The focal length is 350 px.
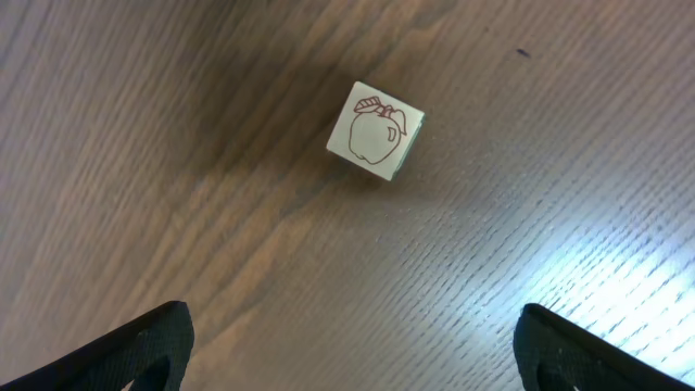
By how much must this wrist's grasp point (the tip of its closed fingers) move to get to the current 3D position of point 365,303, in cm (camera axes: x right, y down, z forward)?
(0.9, 2.2, 8.9)

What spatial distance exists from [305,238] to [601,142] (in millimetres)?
143

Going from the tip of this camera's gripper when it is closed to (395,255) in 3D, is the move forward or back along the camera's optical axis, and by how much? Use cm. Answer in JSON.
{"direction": "forward", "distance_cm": 8.1}

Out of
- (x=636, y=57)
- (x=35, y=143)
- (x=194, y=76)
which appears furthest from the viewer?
(x=35, y=143)

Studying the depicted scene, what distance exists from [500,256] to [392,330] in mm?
66

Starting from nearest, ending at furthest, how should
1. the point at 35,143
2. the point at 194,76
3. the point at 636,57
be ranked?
the point at 636,57, the point at 194,76, the point at 35,143

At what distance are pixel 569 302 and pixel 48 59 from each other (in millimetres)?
308

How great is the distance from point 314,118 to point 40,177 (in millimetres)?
182

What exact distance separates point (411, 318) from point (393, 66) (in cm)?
12.4

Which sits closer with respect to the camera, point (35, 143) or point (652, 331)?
point (652, 331)

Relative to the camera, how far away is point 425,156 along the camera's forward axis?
166mm

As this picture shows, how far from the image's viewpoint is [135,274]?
0.212m

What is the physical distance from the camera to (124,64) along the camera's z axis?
193 millimetres

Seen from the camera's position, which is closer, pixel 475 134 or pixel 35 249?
pixel 475 134

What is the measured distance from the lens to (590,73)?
14.7cm

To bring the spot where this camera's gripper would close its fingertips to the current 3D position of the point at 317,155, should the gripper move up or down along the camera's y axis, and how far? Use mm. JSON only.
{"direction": "up", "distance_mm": 54}

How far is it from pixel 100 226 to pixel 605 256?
272mm

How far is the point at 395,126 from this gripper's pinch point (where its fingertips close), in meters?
0.076

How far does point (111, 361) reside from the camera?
65 millimetres

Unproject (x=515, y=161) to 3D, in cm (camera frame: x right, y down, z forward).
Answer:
(7.4, -1.6, 15.8)

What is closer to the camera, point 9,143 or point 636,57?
point 636,57

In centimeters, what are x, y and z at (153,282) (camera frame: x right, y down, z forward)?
(-11.8, 5.2, 21.1)

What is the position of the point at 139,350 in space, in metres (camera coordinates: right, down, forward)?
(-0.044, 0.032, 0.073)

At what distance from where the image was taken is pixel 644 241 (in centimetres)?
15.2

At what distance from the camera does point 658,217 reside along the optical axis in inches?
5.89

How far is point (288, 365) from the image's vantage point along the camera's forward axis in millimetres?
199

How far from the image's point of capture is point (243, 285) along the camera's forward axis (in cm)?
19.7
